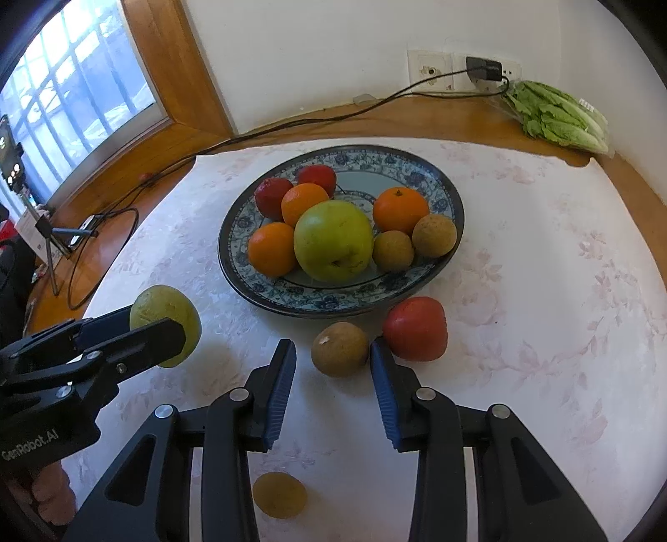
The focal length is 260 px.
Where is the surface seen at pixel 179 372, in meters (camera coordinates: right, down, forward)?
(-0.102, 0.061, 0.140)

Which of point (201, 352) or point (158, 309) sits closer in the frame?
point (158, 309)

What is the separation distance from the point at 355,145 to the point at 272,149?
0.145 m

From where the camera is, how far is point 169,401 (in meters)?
0.129

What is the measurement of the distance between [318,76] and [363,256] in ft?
1.294

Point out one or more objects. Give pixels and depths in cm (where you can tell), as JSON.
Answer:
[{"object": "plugged-in charger", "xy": [484, 69]}, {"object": "small yellowish fruit", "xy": [279, 494], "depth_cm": 8.1}, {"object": "brown fruit", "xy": [340, 348], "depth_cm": 11.1}, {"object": "red fruit", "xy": [415, 329], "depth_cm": 10.6}, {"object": "tripod", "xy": [46, 234]}, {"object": "blue-patterned plate", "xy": [234, 267], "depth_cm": 16.2}]

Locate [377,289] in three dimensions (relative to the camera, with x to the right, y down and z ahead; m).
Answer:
(0.024, 0.005, 0.140)

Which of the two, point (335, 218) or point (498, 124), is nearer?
point (335, 218)

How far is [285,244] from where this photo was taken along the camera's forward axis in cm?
14.5

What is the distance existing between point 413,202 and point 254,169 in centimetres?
21.5

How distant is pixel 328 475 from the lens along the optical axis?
0.097m

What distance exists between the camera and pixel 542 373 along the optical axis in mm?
98

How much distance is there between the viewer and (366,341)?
0.117 m

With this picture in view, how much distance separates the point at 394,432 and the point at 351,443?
0.046m

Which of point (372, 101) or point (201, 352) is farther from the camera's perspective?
point (372, 101)

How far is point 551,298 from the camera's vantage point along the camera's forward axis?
0.390ft

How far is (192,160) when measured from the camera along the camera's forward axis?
14.76 inches

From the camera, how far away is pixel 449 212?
0.156 m
